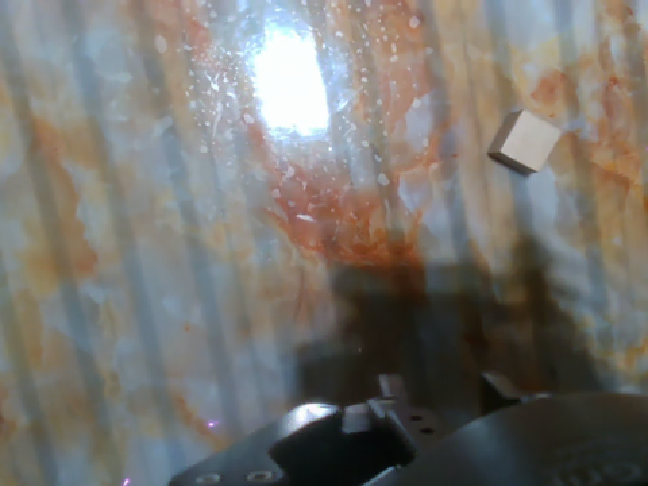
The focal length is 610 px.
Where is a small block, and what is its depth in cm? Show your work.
Location: (527, 137)
Endpoints: (511, 166), (537, 117)
Apparent size = √((537 − 511)² + (166 − 117)²) = 55 px
True size ≈ 3.4 cm
Depth = focal length × true size ÷ apparent size = 610 × 3.4 ÷ 55 = 37.7 cm
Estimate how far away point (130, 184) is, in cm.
41.2
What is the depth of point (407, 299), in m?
0.431
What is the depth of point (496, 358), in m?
0.440
